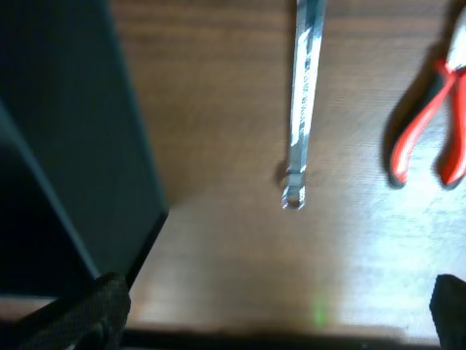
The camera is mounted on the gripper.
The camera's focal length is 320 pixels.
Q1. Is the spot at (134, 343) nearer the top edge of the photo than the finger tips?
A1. No.

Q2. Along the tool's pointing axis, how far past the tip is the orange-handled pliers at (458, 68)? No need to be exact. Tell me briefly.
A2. Still 10 cm.

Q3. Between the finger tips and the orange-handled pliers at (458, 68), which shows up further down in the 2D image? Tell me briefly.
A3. The finger tips are further down in the 2D image.

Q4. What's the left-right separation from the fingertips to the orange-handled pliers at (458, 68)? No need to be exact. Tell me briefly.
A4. For the orange-handled pliers at (458, 68): 9 cm to the right.

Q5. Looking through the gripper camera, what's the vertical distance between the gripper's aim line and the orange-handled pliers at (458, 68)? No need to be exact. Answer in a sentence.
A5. The orange-handled pliers at (458, 68) are 5 cm up.

